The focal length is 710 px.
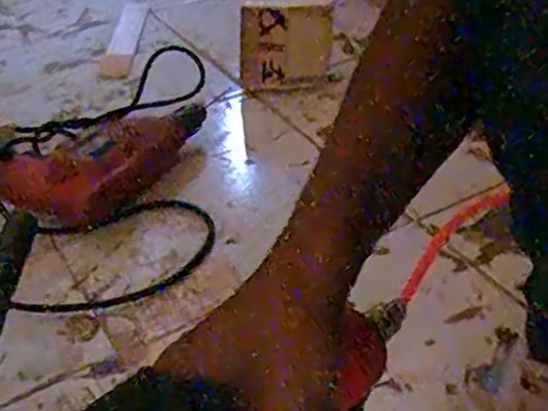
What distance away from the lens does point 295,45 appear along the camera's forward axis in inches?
31.94

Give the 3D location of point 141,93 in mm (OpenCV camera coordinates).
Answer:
(-157, -133, 826)

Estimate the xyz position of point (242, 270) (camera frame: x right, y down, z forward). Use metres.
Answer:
(-0.028, 0.055, 0.607)

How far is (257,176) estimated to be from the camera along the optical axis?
720 millimetres

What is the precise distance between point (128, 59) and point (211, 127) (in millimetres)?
199

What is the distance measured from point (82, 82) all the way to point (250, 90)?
21.0 cm

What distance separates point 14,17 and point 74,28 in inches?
3.97

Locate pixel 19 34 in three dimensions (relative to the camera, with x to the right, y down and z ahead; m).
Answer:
(-0.355, -0.238, 0.960)

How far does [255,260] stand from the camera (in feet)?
2.03

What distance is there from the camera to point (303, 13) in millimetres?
809

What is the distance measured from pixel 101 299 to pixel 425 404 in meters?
0.27

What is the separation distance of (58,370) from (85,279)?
0.10 meters

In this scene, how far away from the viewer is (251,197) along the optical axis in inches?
27.07

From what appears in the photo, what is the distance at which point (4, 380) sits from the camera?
1.704 ft

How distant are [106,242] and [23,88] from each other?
1.016ft

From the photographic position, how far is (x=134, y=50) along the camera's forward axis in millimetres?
920

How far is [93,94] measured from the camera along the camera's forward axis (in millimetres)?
823

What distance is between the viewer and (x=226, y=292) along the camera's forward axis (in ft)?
1.93
